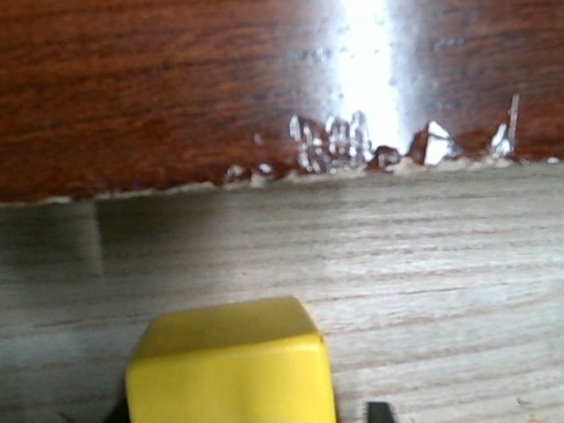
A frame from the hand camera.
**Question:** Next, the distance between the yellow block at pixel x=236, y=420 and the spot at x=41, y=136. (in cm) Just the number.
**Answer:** 8.0

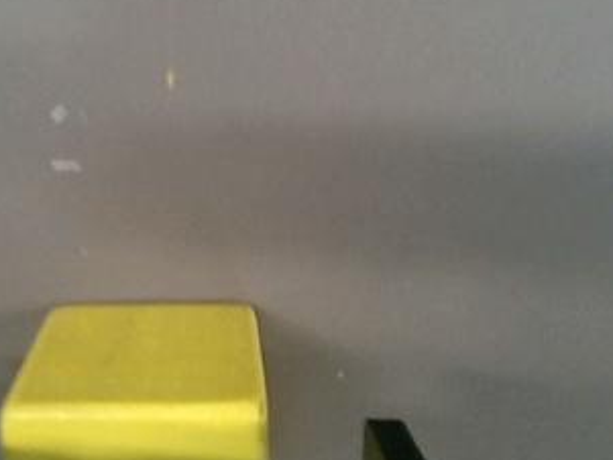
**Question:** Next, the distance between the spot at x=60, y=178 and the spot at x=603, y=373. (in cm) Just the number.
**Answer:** 13.8

